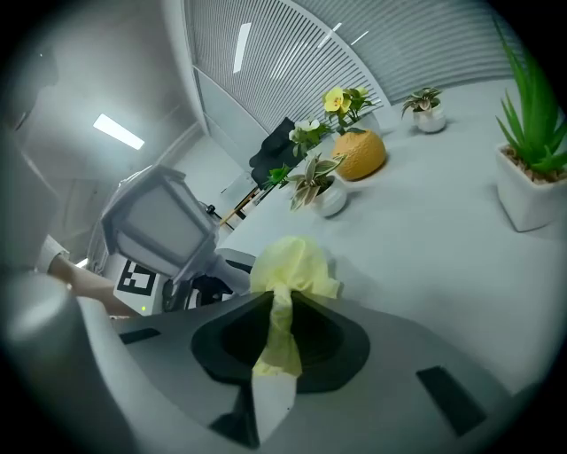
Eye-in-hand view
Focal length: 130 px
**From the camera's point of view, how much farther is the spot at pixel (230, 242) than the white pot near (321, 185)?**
About 357 millimetres.

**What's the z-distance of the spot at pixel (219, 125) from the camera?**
About 1921 millimetres.

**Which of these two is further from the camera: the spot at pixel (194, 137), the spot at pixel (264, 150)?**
The spot at pixel (194, 137).

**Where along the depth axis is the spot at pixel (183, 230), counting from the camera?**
About 71 millimetres.

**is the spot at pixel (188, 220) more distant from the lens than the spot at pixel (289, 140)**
No.

